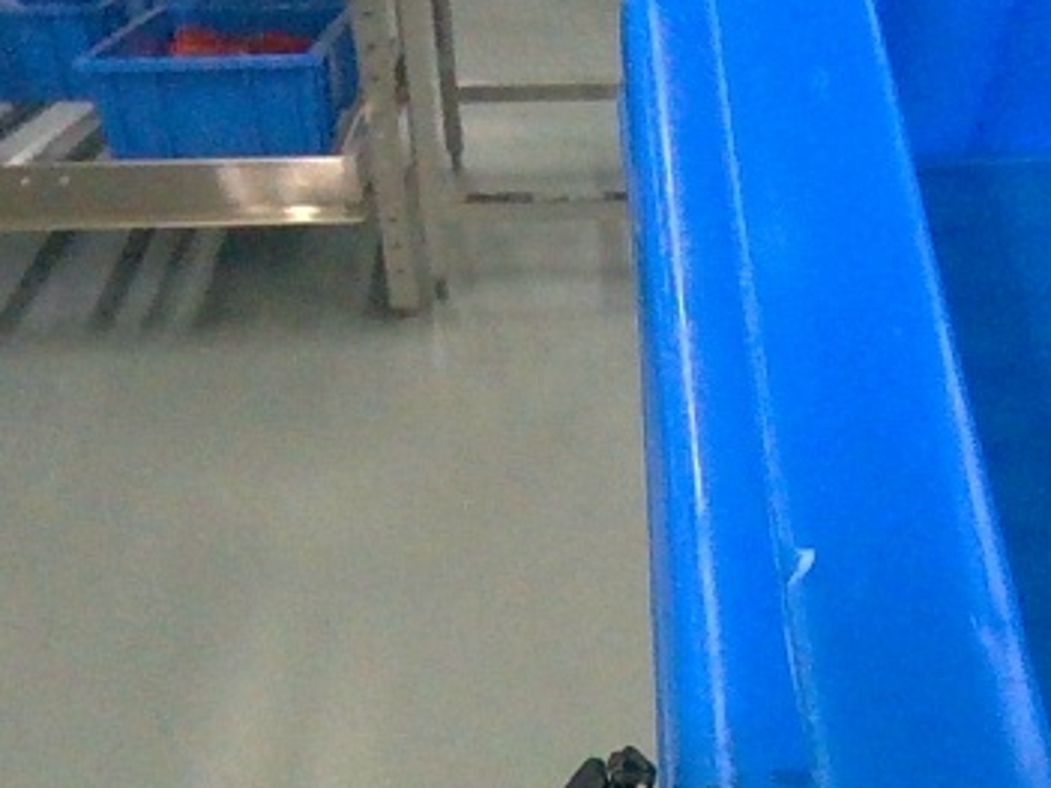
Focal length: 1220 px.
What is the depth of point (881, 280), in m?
0.091
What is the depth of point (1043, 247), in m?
0.294
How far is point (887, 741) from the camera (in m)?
0.075
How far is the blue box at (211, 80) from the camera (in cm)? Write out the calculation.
Physical size ≈ 36.2 cm
Edges: (91, 84), (355, 76)
Size in the image = √((355 − 91)² + (84 − 76)²) = 264 px
Depth = focal length × physical size / size in the image = 1220 × 36.2 / 264 = 167.3 cm
